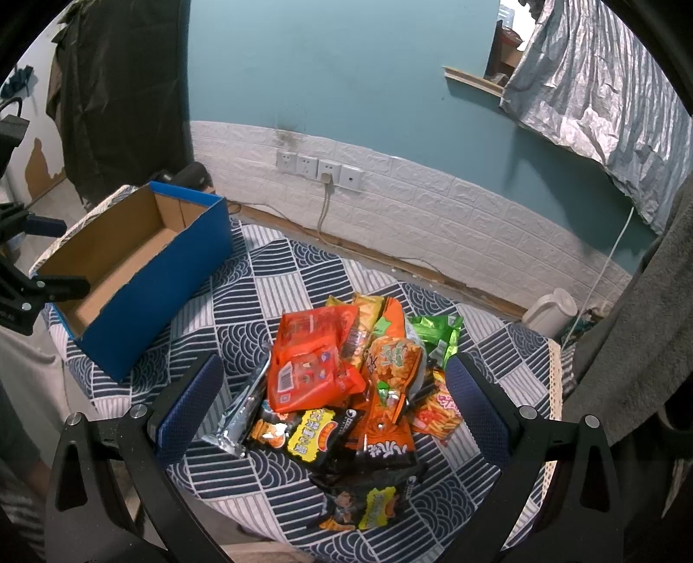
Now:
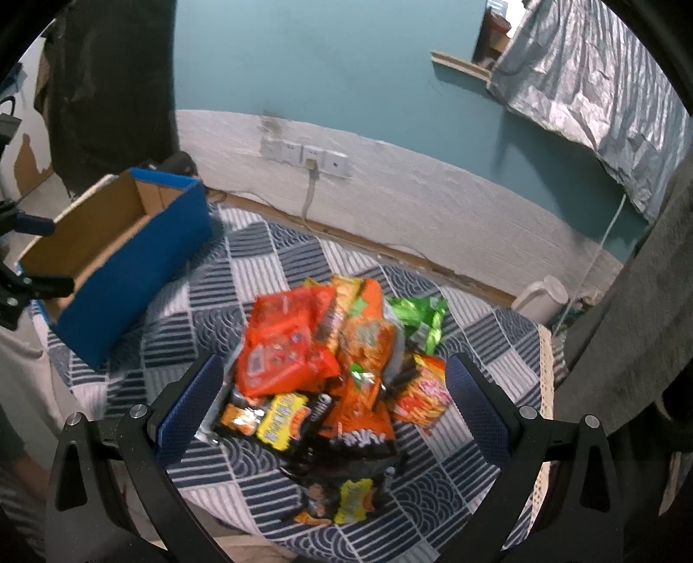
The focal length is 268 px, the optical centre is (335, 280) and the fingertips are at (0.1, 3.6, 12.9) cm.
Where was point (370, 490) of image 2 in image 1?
[393, 497]
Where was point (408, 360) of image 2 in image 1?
[427, 376]
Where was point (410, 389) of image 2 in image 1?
[429, 404]
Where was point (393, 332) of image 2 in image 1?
[419, 353]
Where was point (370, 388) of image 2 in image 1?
[395, 403]
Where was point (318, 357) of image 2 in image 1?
[345, 375]
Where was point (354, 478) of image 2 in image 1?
[379, 486]
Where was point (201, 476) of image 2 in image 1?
[229, 486]
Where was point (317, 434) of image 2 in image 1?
[344, 446]
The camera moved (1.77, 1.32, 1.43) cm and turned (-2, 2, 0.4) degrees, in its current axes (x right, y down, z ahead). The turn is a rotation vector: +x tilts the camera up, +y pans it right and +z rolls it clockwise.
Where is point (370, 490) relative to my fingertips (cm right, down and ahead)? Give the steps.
Same point in image 1: (393, 497)
Lens distortion: too large to triangulate
Estimated depth ≈ 17.3 cm
Right of the camera ≈ 3.0 cm
Down from the camera ≈ 17.6 cm
From the fingertips = (right, down, depth) - fingertips = (3.0, 17.6, 17.3) - (0.1, 3.6, 12.9) = (2.9, 14.0, 4.4) cm
Would closing now pinch that exact spot? no
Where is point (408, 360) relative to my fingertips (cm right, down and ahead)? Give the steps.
Same point in image 1: (427, 376)
Lens distortion: small
Without the rotation = (427, 376) rotated by (2, -2, -0.4) degrees = (416, 364)
Parallax in x = 416 - 408 = 8 px, too small to triangulate
Estimated depth ≈ 28.6 cm
Right of the camera ≈ 8.2 cm
Down from the camera ≈ 9.0 cm
From the fingertips = (right, down, depth) - fingertips = (8.2, 9.0, 28.6) - (0.1, 3.6, 12.9) = (8.1, 5.4, 15.7) cm
Would closing now pinch that exact spot? no
